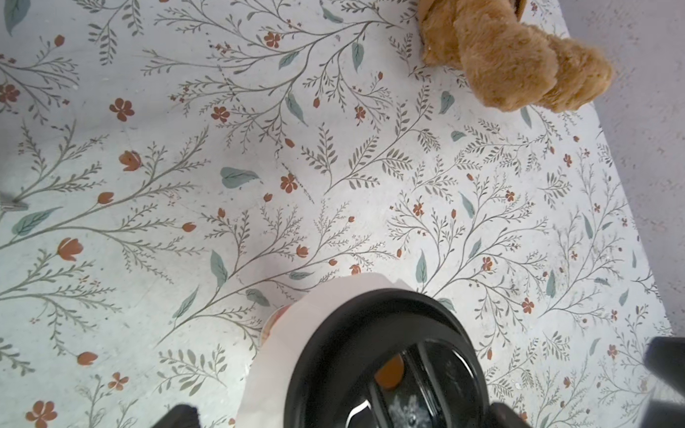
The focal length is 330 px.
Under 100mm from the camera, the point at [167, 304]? No
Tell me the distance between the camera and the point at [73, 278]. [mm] 237mm
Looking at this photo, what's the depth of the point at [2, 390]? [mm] 214mm
